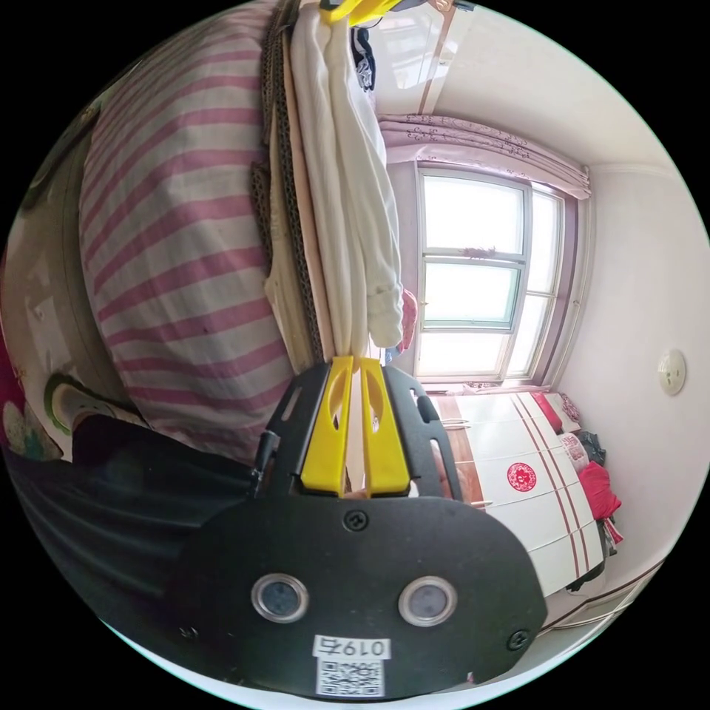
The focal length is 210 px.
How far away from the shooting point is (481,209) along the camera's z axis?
82.74 inches

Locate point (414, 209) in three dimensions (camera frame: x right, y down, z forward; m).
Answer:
(0.693, -1.834, 2.053)

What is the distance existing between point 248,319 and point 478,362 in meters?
3.918

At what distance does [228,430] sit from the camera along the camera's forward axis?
26.0cm

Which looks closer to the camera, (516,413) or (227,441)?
(227,441)

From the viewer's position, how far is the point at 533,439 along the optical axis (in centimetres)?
210.6

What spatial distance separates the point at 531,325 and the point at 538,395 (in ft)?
4.048

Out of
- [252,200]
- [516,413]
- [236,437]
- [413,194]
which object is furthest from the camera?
[516,413]

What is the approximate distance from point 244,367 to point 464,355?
3.693 metres

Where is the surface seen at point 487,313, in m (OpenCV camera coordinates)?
(2.113, -0.802, 2.929)

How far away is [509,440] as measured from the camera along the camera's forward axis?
2.189 metres

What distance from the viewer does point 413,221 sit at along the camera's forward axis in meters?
2.135

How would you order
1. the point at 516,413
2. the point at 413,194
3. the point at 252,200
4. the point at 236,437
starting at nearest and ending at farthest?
the point at 252,200, the point at 236,437, the point at 413,194, the point at 516,413

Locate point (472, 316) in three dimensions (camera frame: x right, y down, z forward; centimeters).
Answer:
(186.1, -73.7, 299.6)

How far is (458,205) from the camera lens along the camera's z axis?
212.0 centimetres

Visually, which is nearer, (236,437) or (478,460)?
(236,437)

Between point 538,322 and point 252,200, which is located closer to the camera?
point 252,200

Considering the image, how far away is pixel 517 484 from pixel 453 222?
10.889ft

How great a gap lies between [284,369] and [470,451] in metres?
2.620

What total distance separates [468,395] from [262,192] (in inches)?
139.96

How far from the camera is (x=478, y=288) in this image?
273.4cm

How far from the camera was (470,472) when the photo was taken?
1914 mm

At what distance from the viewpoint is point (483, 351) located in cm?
325.5
